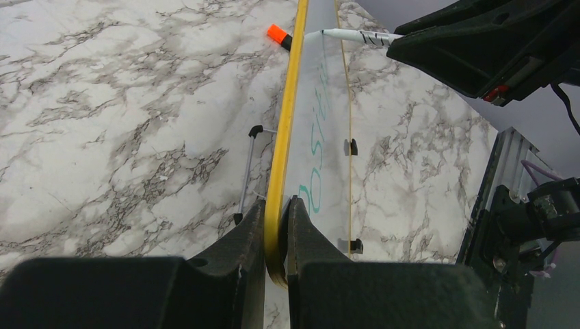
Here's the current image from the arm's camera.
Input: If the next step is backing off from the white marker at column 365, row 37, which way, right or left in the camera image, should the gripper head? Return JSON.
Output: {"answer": "left"}
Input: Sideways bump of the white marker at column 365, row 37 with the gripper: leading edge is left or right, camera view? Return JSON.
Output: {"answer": "right"}
